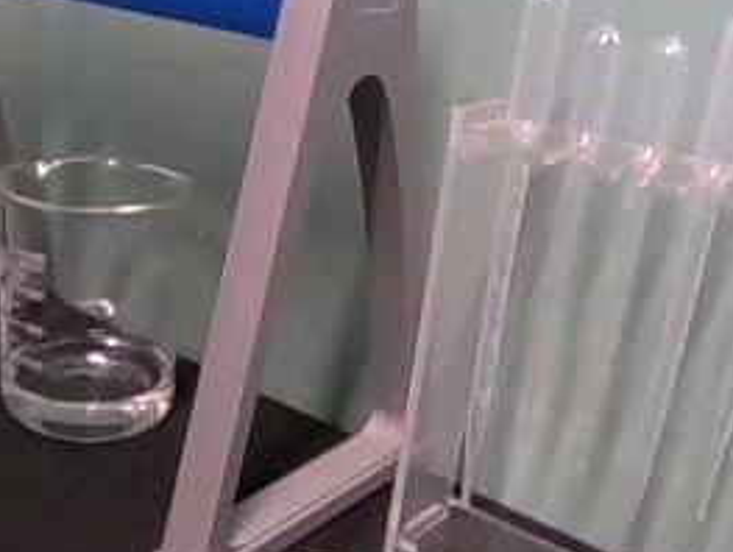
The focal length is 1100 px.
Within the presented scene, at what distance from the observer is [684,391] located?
43.8 centimetres

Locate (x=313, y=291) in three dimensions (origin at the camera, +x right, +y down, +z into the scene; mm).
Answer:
(-27, 8, 550)

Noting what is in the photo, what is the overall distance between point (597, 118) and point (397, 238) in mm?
109

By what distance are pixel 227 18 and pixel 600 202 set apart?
15.8 centimetres

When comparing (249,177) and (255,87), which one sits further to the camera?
(255,87)

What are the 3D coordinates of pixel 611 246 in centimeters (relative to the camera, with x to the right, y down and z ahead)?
(9.4, -1.1, 43.6)

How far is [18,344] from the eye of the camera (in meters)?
0.499

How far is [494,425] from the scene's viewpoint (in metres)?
0.492

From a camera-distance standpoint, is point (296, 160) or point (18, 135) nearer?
point (296, 160)

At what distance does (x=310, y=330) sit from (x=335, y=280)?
0.033 metres

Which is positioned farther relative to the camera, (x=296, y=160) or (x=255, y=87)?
(x=255, y=87)

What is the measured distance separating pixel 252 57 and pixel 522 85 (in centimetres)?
18.9

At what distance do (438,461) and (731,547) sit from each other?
0.390 ft

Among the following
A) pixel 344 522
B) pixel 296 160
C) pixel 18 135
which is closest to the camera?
pixel 296 160

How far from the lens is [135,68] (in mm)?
597

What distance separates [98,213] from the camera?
0.465 metres

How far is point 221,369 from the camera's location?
399 millimetres

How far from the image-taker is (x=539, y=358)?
46.9 centimetres

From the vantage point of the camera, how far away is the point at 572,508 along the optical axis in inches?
18.90

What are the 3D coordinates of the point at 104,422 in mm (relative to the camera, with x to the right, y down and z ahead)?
(-124, 69, 507)

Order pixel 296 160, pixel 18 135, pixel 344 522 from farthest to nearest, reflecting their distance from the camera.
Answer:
1. pixel 18 135
2. pixel 344 522
3. pixel 296 160

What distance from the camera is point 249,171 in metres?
0.392

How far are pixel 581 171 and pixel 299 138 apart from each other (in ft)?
0.317
